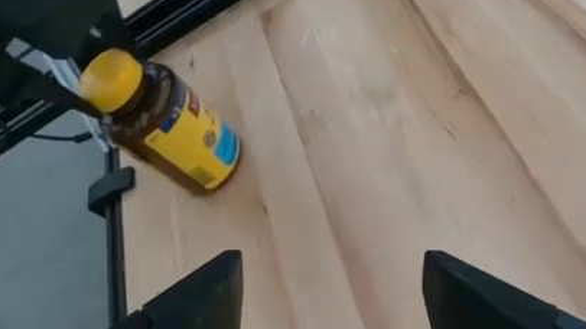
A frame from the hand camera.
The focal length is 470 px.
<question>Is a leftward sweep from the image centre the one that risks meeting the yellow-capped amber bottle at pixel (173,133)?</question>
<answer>yes</answer>
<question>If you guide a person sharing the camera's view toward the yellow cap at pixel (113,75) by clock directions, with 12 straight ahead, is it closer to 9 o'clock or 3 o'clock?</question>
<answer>9 o'clock</answer>
